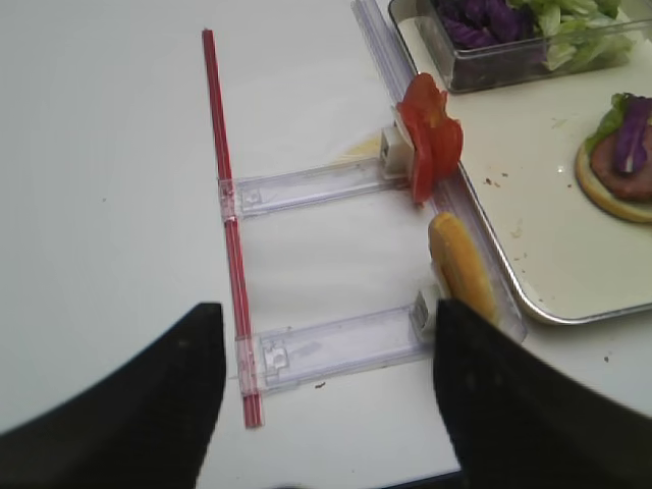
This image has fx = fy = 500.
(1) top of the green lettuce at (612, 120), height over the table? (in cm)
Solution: Approximately 3.9 centimetres
